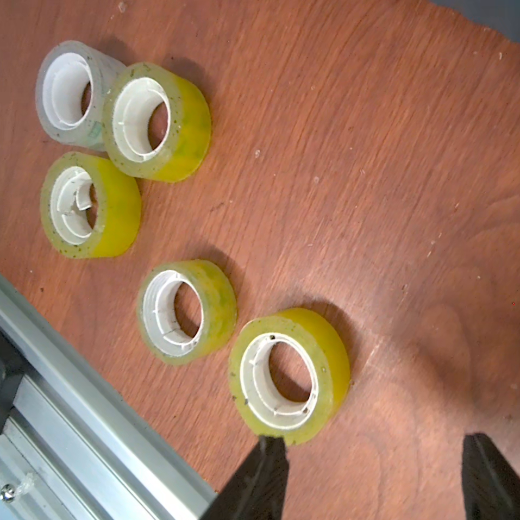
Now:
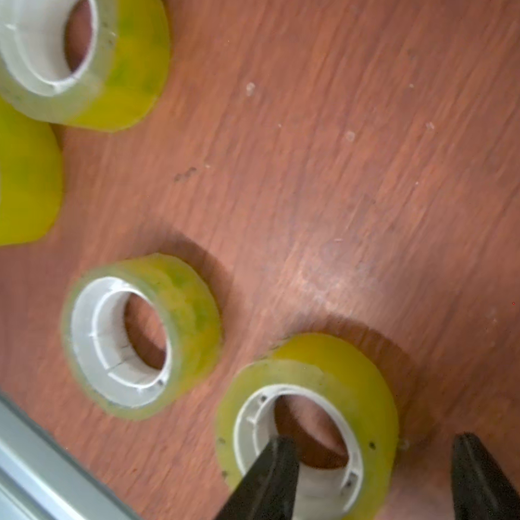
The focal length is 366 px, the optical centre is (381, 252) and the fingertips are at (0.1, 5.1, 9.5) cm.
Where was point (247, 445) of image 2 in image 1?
[248, 379]
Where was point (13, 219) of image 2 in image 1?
[110, 238]
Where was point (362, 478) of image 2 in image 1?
[318, 393]
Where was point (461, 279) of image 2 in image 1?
[384, 267]
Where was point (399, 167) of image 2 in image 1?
[345, 197]
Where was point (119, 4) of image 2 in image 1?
[183, 109]
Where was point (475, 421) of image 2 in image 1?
[399, 362]
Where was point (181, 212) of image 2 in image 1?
[214, 231]
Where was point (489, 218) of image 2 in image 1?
[399, 227]
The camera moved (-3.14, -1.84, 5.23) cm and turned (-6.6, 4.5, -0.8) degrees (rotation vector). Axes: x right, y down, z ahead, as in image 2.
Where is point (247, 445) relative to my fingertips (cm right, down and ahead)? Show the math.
Same point in image 1: (248, 379)
Lens distortion: small
With the camera's turn undone = (248, 379) rotated by (6.6, -4.5, 0.8) degrees = (218, 335)
Parallax in y = 335 - 445 = -110 px
Pixels from centre = 335 - 252 = 83 px
Depth = (focal length * move down - pixels from centre * move ahead) / parallax = (366 * (-1.84) - 83 * 5.23) / (-110) = (-673.44 - 434.09) / (-110) = -1107.53 / (-110) = 10.1 cm
Right of the camera ~ -3.7 cm
Down from the camera ~ 5.0 cm
Offset = (right, down, depth) - fingertips = (-3.7, 5.0, 10.1) - (0.1, 5.1, 9.5) = (-3.8, -0.1, 0.6) cm
Between the fingers? maybe
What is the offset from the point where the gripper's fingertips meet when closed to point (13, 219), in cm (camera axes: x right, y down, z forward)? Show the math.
Same point in image 1: (110, 238)
Lens distortion: small
With the camera's turn undone = (110, 238) rotated by (6.6, -4.5, 0.8) degrees = (59, 189)
Parallax in x = 59 - 13 = 46 px
Pixels from centre = 59 - 381 = -322 px
Depth = (focal length * move right - pixels from centre * move ahead) / parallax = (366 * (-3.14) - (-322) * 5.23) / 46 = (-1149.24 - (-1684.06)) / 46 = 534.82 / 46 = 11.6 cm
Right of the camera = (x - centre x) * depth / focal length = (13 - 381) * 11.6 / 366 = -11.7 cm
Down from the camera = (y - centre y) * depth / focal length = (219 - 252) * 11.6 / 366 = -1.0 cm
Offset = (right, down, depth) - fingertips = (-11.7, -1.0, 11.6) - (0.1, 5.1, 9.5) = (-11.8, -6.1, 2.1) cm
Between the fingers? no
